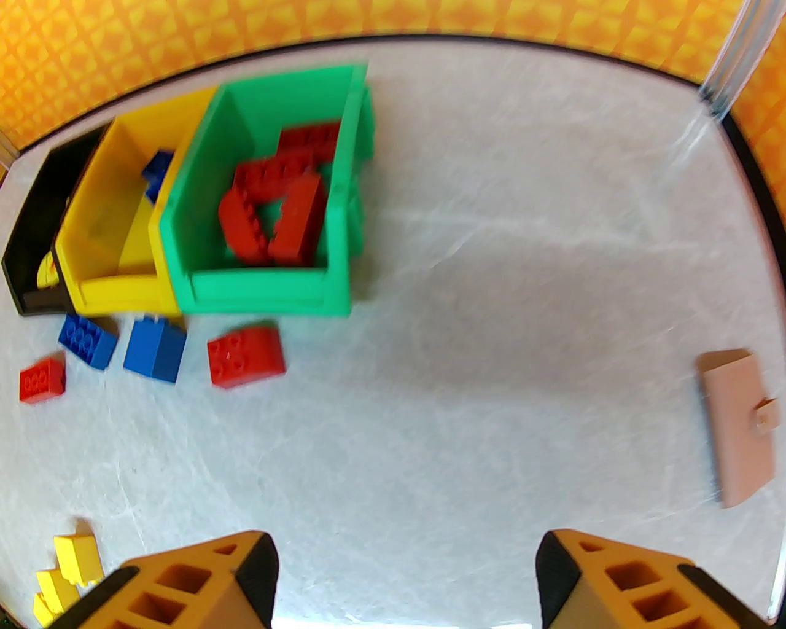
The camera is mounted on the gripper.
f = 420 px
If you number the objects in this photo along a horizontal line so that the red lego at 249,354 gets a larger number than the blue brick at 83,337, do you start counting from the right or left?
left
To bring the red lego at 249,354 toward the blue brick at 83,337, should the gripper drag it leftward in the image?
yes
